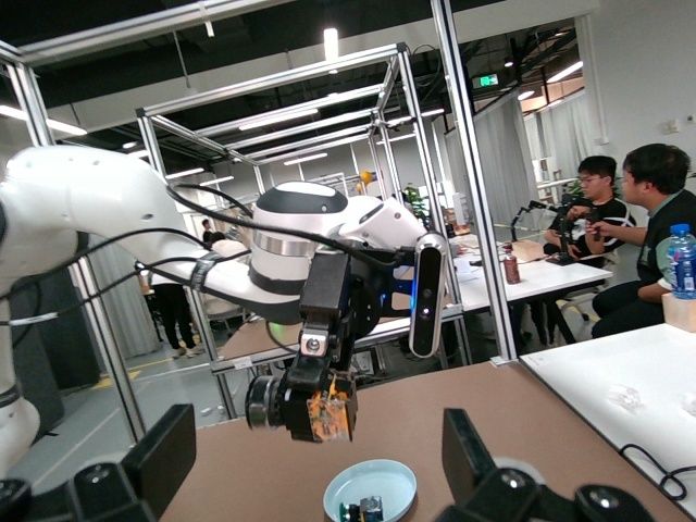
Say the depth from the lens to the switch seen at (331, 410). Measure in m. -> 0.389 m
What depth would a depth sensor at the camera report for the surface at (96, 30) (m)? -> 1.110 m
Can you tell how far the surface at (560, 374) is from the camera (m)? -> 1.121 m
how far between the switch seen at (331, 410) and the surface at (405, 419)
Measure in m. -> 0.758 m
